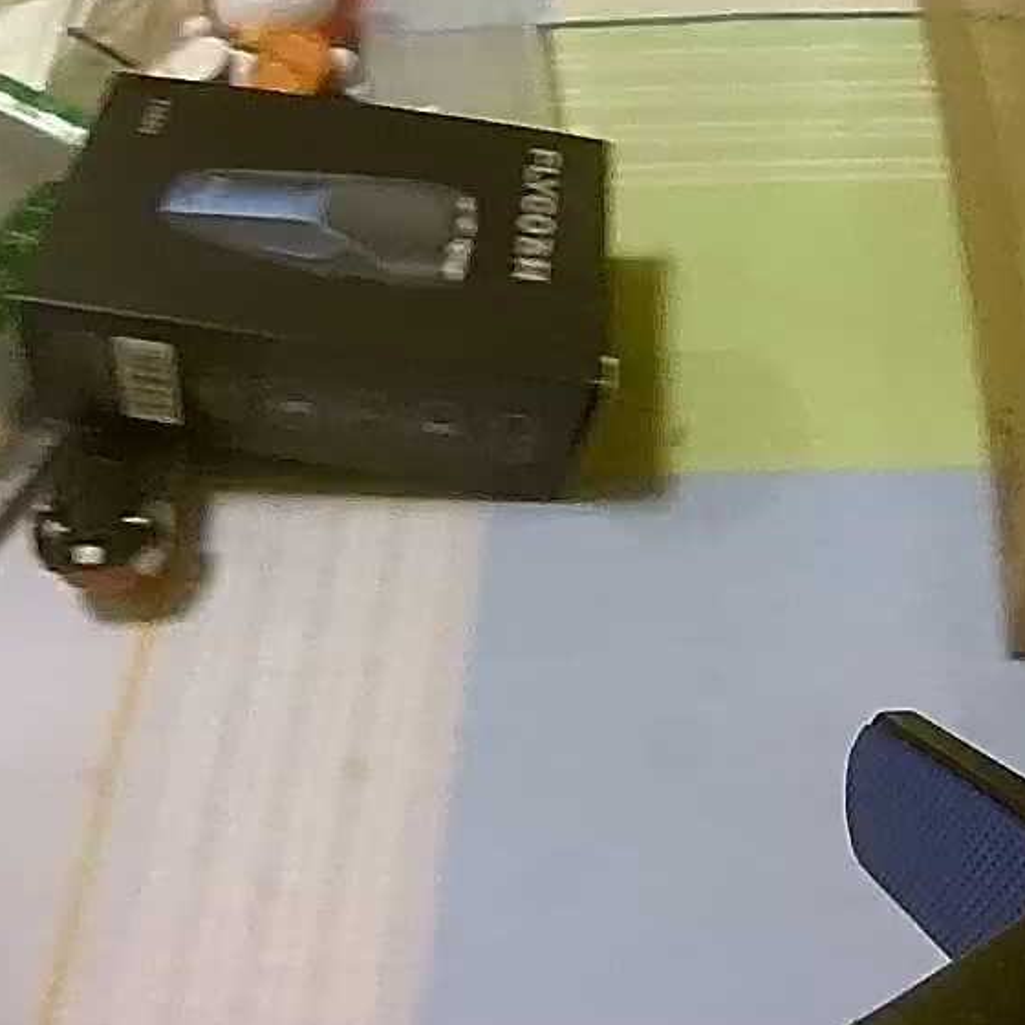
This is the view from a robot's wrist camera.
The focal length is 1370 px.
1. How wide does the black box at (x=328, y=280) measure?
0.087 m
2. Next: overall length of the black box at (x=328, y=280).
0.122 m
